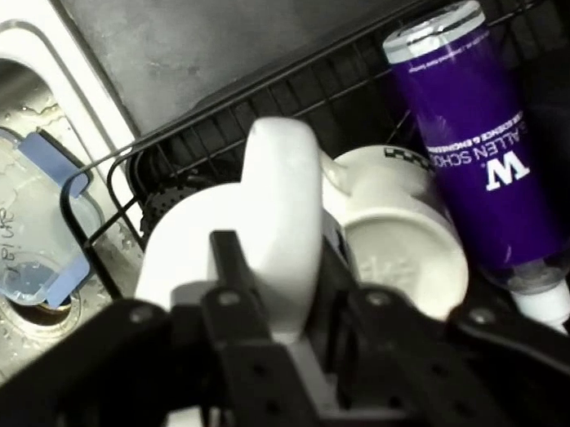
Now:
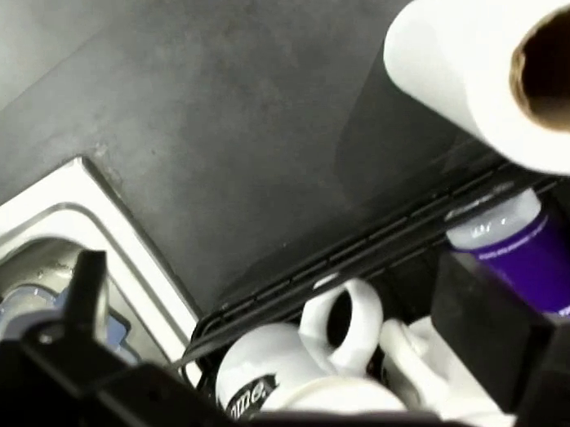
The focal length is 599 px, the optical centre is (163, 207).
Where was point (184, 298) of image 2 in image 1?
[130, 130]
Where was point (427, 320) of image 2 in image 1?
[360, 155]
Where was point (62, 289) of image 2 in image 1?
[27, 133]
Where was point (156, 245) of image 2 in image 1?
[106, 72]
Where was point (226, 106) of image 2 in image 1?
out of view
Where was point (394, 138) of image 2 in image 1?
out of view
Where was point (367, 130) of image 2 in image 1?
out of view
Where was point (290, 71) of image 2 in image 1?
out of view
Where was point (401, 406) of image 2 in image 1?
[304, 215]
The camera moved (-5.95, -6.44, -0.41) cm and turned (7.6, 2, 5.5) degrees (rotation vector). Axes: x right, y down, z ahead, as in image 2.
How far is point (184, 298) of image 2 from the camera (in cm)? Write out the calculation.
Same point in image 1: (130, 130)
Lens distortion: small
Corrected for the turn = (130, 130) rotated by (-7.6, -2, -5.5) degrees = (106, 214)
Disparity in y = 214 - 298 = -84 px
Pixels from centre = 214 - 207 = 7 px
Depth = (focal length × move down - pixels from centre × move ahead) / disparity = (599 × (-6.44) - 7 × (-0.41)) / (-84) = (-3857.56 - (-2.87)) / (-84) = -3854.69 / (-84) = 45.9 cm
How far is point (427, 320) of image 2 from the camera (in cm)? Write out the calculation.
Same point in image 1: (360, 155)
Lens distortion: small
Corrected for the turn = (360, 155) rotated by (-7.6, -2, -5.5) degrees = (334, 217)
Disparity in y = 217 - 320 = -103 px
Pixels from centre = 217 - 207 = 10 px
Depth = (focal length × move down - pixels from centre × move ahead) / disparity = (599 × (-6.44) - 10 × (-0.41)) / (-103) = (-3857.56 - (-4.1)) / (-103) = -3853.46 / (-103) = 37.4 cm
